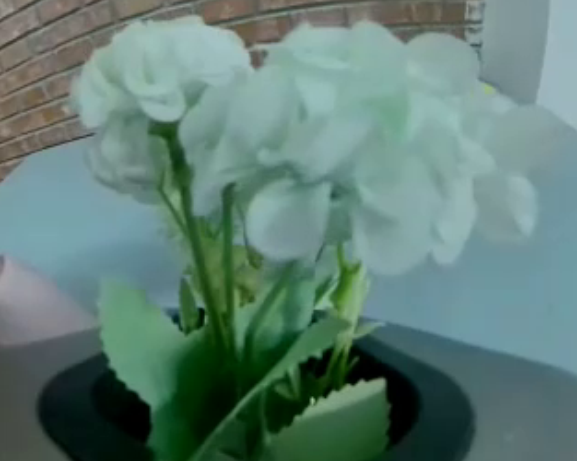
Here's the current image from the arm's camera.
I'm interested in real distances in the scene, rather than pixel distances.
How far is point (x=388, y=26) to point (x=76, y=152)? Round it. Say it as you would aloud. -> seventy-seven centimetres
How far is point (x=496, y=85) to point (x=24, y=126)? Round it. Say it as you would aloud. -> one hundred twenty-two centimetres
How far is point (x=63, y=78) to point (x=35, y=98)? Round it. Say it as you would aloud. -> eleven centimetres
